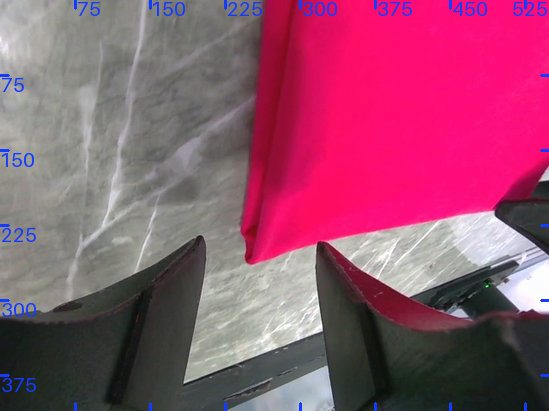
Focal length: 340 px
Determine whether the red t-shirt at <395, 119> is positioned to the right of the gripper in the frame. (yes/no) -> Yes.
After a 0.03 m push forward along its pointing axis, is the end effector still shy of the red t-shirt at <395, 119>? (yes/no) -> Yes.
